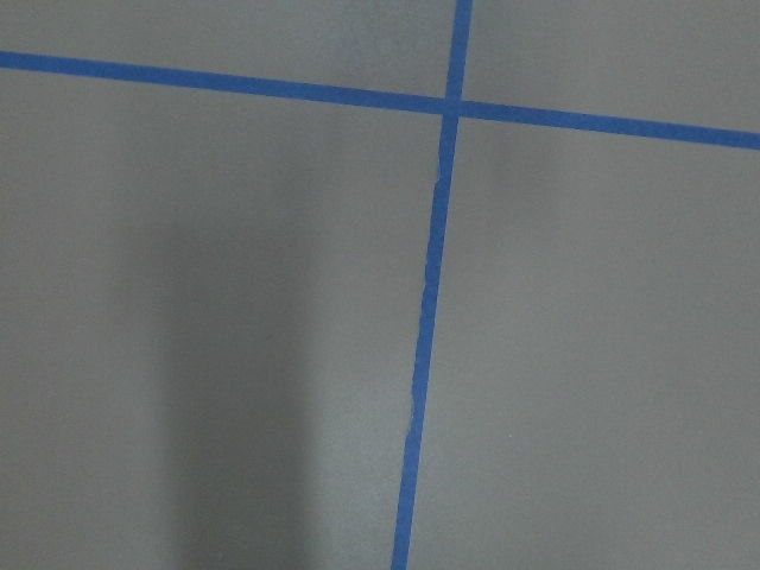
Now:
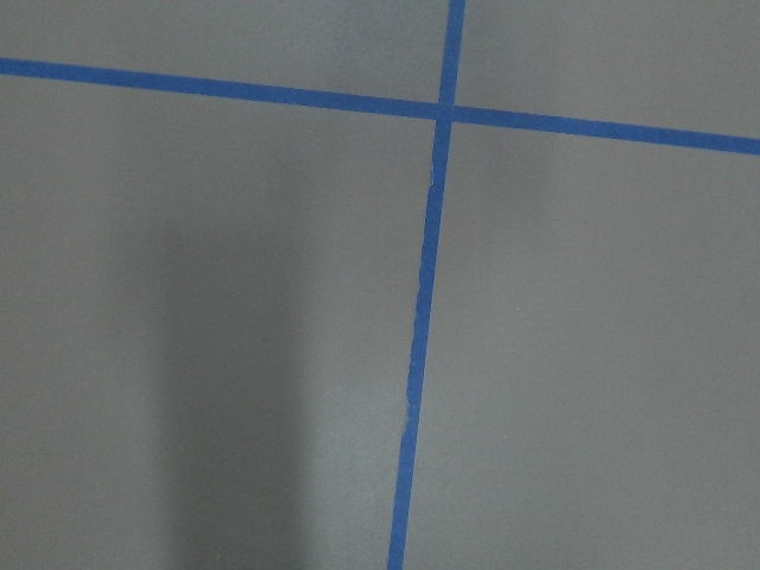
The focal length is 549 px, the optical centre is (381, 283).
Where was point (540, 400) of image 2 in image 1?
[547, 399]
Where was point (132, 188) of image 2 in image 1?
[135, 183]
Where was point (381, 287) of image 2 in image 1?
[386, 285]
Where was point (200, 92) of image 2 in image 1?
[203, 85]
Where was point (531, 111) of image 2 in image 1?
[539, 106]
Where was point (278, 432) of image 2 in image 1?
[282, 430]
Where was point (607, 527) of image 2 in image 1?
[613, 527]
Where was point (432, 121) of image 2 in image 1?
[439, 116]
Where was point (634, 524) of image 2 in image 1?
[641, 524]
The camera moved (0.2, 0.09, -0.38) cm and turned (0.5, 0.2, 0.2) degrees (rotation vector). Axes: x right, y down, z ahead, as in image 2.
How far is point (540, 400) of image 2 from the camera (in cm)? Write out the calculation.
In image 1: (547, 399)
Lens distortion: small
Without the rotation = (547, 399) rotated by (-0.5, -0.2, -0.2) degrees = (546, 403)
Shift in x = 546 − 540 = 6 px, too small to triangulate
Depth by eye ≈ 35.3 cm
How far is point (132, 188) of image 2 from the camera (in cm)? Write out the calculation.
In image 1: (135, 183)
Lens distortion: small
Without the rotation = (135, 183) rotated by (-0.5, -0.2, -0.2) degrees = (133, 189)
Shift in x = 133 − 132 = 1 px, too small to triangulate
Depth by eye ≈ 33.9 cm
